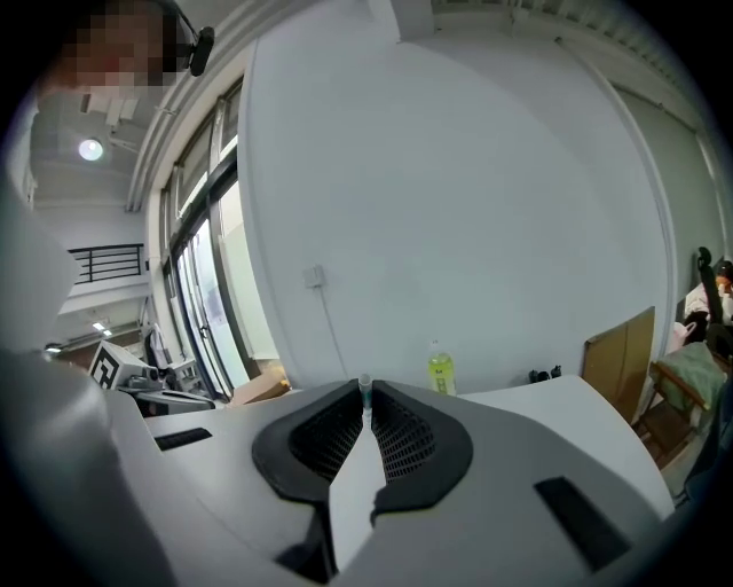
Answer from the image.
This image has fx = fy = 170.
Report the point-to-point distance between the surface at (x=381, y=218) and the surface at (x=434, y=274). Use millimeters.
about 268 millimetres
Looking at this photo, is the surface at (x=400, y=364) or the surface at (x=450, y=266) farther from where the picture was taken?
the surface at (x=400, y=364)
The surface at (x=400, y=364) is how far from the surface at (x=361, y=135) (millimeters)?
about 920 millimetres
At what distance from the camera does the surface at (x=434, y=274) appear (millimeters)?
about 557 millimetres
